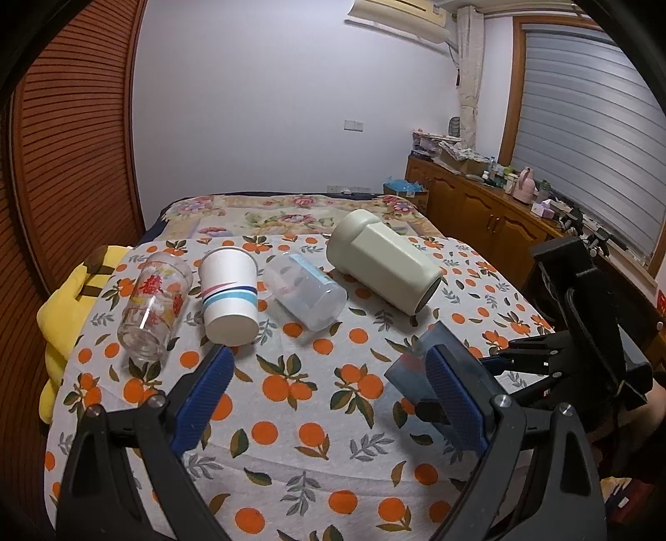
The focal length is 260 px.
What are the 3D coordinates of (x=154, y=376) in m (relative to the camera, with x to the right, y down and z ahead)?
(-0.167, 0.094, 0.186)

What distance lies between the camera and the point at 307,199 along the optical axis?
138.2 cm

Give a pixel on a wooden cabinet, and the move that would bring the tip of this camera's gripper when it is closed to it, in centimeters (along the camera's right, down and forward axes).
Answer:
(491, 217), offset (103.0, -41.9, 125.2)

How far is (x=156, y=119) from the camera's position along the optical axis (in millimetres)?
1416

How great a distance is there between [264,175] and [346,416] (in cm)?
216.1

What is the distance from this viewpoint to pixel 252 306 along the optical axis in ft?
0.746

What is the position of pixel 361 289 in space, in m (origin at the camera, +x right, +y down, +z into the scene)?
(0.040, 0.016, 0.341)

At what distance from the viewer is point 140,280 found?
0.208 metres

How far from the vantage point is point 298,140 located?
1914 millimetres

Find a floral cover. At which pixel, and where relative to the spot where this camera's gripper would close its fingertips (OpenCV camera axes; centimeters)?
[291, 212], offset (-19.5, -34.8, 108.8)

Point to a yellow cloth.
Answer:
(62, 325)

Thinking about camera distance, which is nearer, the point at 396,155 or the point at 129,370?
the point at 129,370

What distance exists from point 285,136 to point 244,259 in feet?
6.539

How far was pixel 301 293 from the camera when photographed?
253 mm

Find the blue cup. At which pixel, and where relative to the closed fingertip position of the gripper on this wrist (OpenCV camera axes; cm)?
[412, 366], offset (6.4, 3.7, 5.7)

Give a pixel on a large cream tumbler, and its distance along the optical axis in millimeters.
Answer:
(383,266), 288 millimeters

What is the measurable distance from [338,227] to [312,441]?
24.1 centimetres

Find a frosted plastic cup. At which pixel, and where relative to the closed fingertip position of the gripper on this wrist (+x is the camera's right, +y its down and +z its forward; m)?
[304, 296], offset (-0.027, -0.016, 0.121)

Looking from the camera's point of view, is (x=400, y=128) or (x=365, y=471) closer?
(x=365, y=471)

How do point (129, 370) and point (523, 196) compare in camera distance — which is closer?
point (129, 370)

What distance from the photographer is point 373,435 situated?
0.180 m

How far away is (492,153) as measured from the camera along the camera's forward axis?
1.672 m

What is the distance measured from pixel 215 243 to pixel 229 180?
1.871m
